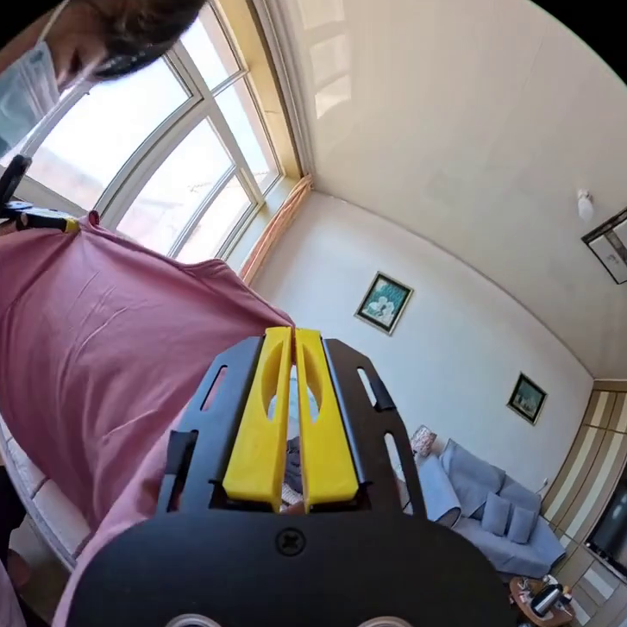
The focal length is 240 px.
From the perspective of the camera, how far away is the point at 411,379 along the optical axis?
96.25 inches

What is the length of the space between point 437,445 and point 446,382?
0.703 m

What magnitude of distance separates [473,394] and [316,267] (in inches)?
91.90

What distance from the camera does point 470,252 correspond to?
2.527 metres

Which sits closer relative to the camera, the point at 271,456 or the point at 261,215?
the point at 271,456

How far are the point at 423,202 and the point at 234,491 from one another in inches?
112.33

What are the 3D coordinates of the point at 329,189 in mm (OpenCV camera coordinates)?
(224, -1608, 2981)

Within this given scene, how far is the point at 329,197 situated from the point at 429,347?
2283mm

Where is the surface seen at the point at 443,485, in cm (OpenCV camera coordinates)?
(112.2, 135.0, 149.9)

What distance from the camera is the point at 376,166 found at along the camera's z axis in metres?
2.232

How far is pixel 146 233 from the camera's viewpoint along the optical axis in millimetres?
1604

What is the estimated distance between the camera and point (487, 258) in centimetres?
240.7

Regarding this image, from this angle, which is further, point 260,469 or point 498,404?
point 498,404

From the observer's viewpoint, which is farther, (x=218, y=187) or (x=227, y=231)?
(x=227, y=231)

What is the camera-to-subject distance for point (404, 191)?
92.76 inches

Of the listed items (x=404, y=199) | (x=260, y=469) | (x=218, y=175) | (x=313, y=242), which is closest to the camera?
(x=260, y=469)

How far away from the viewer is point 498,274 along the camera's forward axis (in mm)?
2495

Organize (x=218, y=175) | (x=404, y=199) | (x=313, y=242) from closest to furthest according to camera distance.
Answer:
(x=218, y=175) → (x=404, y=199) → (x=313, y=242)

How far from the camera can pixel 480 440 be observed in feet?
7.101

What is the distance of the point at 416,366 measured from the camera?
248.1 cm

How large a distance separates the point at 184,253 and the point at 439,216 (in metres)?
2.614

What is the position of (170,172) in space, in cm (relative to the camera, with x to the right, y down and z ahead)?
(-107.7, -117.0, 157.0)

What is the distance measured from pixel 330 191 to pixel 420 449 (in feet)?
10.481
